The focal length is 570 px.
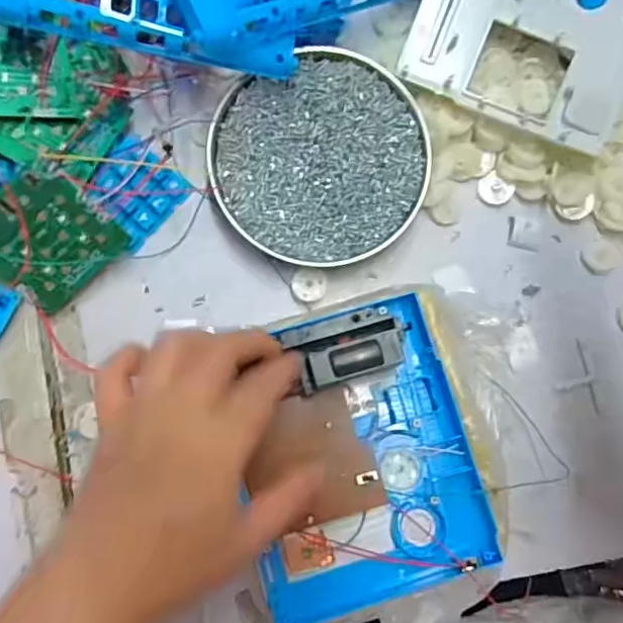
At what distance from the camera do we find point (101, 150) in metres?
0.353

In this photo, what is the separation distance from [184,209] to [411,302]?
159 millimetres

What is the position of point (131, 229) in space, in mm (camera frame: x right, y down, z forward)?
(-113, -51, 362)

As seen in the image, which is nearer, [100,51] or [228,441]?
[228,441]

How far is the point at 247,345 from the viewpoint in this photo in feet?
0.929

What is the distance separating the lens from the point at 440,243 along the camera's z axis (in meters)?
0.385

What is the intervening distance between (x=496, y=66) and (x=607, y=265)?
15.3cm

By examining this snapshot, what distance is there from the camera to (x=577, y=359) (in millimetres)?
379

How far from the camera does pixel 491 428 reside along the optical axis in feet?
1.197

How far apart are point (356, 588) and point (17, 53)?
36.3 centimetres

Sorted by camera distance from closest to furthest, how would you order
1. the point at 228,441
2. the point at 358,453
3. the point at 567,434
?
1. the point at 228,441
2. the point at 358,453
3. the point at 567,434

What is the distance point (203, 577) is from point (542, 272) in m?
0.288

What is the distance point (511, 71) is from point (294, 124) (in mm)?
150

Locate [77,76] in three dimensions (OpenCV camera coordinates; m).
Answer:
(-0.141, -0.140, 0.354)

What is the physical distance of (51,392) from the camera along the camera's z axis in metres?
0.350

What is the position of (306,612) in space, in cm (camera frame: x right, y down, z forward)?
(-0.3, 16.9, 30.7)

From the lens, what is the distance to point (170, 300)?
0.370m

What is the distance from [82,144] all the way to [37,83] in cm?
4.0

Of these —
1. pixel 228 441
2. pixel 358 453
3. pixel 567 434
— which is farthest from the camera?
pixel 567 434

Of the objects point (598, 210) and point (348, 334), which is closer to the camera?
point (348, 334)

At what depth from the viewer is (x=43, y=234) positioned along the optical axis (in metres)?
0.337

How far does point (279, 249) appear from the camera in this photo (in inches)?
14.48

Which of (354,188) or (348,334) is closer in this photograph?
(348,334)
